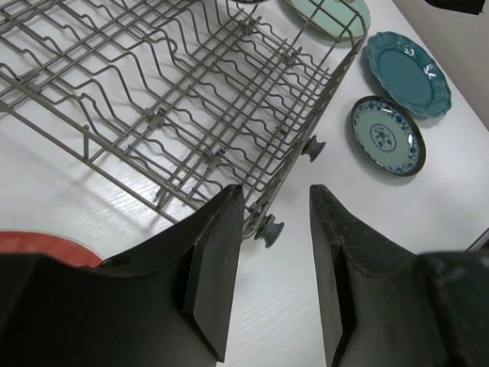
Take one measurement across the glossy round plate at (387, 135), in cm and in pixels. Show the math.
Actual span ≈ 15.1 cm
Edges: (355, 103), (421, 169)
Span in pixels = √((421 - 355)² + (169 - 103)²) = 93 px
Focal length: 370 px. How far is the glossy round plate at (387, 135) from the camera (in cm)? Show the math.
Depth = focal length · actual span / span in pixels = 370 · 15.1 / 93 = 60.1 cm
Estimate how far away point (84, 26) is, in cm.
45.2
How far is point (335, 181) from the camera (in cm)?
52.4
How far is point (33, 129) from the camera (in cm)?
37.1
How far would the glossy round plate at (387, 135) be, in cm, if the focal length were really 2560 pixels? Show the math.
Depth = focal length · actual span / span in pixels = 2560 · 15.1 / 93 = 415.7 cm
